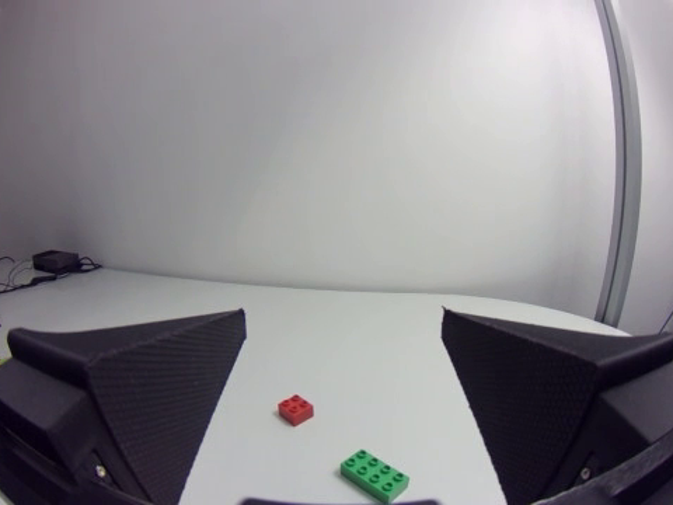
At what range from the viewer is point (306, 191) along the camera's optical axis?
0.78 metres

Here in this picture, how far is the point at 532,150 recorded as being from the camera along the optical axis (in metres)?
0.68

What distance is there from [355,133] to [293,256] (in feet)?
1.14

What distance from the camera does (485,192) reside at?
0.73 meters

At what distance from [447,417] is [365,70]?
730mm

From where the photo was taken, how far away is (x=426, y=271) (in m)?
0.80

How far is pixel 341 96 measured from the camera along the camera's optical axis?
70.5 cm

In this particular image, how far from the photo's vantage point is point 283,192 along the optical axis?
78.7 cm

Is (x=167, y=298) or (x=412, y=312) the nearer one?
(x=412, y=312)

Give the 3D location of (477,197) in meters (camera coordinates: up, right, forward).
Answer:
(0.135, 0.350, 0.732)

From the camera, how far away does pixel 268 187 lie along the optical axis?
0.79 metres

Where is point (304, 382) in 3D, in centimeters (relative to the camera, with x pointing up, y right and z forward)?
(-18.9, -4.7, 43.6)

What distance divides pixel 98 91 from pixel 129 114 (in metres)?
0.22

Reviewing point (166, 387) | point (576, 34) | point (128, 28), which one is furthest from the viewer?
point (128, 28)

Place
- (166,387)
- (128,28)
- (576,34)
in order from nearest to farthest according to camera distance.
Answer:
(166,387), (576,34), (128,28)

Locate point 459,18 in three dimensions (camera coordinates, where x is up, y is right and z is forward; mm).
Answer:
(590, 308, 606)

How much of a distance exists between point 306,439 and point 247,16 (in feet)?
3.09

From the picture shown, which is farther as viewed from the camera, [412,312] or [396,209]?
[396,209]

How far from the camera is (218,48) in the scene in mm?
701

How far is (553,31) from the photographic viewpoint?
56.7cm

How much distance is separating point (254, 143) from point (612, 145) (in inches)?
40.05

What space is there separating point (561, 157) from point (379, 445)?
2.640 ft

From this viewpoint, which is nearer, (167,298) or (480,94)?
(480,94)
